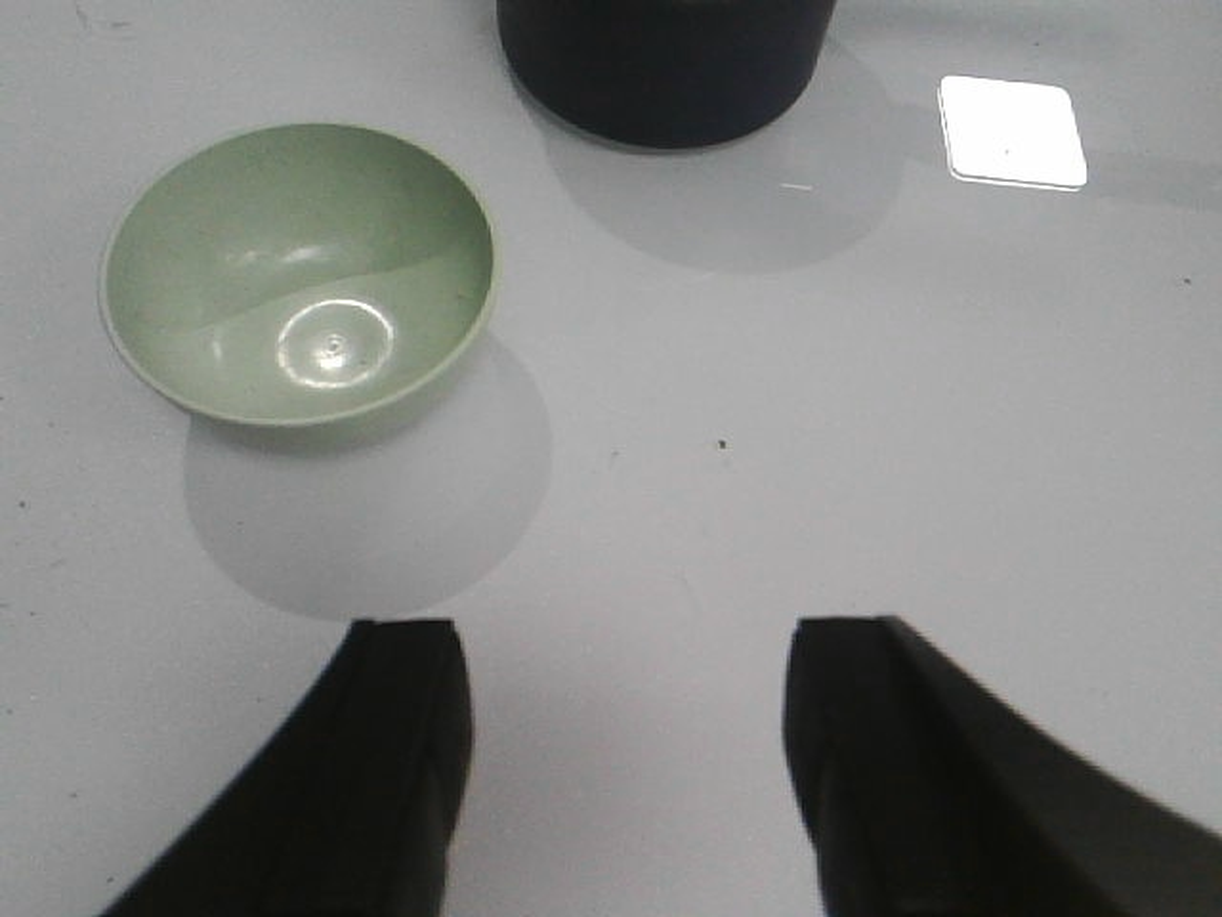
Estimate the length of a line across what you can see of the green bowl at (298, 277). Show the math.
Real span ≈ 13.3 cm
Opposite edges: (104, 270), (491, 281)
Span in the image = √((491 - 104)² + (281 - 270)²) = 387 px
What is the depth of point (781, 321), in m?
0.406
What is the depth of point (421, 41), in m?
0.477
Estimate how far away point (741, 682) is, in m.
0.327
